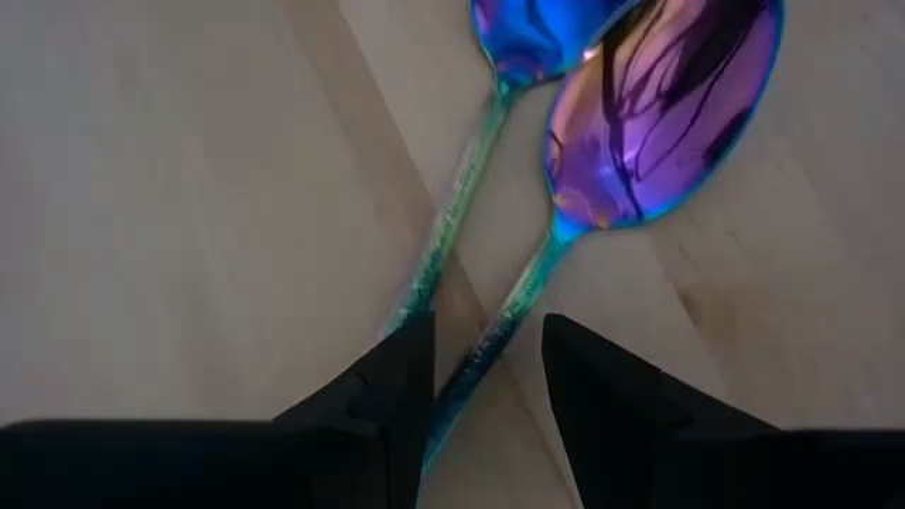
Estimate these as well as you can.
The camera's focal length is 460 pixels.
Still short of the iridescent spoon at (658, 99) after the jaws advance 3 cm straight ahead? Yes or no? -> No.
Determine the left-right offset of the iridescent spoon at (658, 99) from the fingertips. Use cm. Number only. Positive means left. -> -3.8
How far is the iridescent spoon at (658, 99) from the tool's pointing line, up or down, in the wrist camera image? Use cm. Number only. Positive means up. -> 5.4
